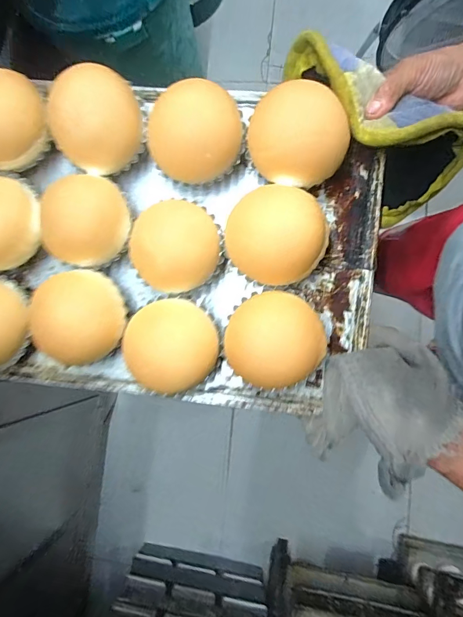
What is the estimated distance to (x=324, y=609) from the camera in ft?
2.562

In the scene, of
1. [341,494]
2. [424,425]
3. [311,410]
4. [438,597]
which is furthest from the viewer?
[341,494]

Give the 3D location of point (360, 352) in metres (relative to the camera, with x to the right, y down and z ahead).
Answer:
(0.127, 0.043, 0.350)

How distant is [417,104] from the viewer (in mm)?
343

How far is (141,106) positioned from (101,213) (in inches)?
4.82

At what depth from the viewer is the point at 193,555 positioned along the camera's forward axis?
1.146 meters

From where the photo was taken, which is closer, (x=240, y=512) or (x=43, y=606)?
(x=43, y=606)

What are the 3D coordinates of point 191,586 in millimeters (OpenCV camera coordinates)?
(-114, 800, 1020)

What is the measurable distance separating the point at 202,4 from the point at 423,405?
1529 mm

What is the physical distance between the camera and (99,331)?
1.131 feet

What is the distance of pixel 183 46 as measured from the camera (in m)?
1.060

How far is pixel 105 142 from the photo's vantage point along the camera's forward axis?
341 millimetres

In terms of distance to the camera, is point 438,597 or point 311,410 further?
point 438,597

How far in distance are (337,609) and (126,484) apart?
0.745 metres

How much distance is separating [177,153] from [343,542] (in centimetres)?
129.1

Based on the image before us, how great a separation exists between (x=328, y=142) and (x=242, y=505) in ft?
4.022

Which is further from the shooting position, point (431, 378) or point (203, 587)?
point (203, 587)

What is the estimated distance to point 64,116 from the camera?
0.325m

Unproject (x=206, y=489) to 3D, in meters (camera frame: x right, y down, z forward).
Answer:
(-0.088, 0.633, 1.238)

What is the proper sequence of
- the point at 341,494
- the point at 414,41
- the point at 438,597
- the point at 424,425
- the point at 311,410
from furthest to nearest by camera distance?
the point at 341,494
the point at 414,41
the point at 438,597
the point at 311,410
the point at 424,425

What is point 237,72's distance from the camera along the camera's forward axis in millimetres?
1320

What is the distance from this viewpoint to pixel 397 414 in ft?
1.047

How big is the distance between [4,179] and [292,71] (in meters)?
0.318
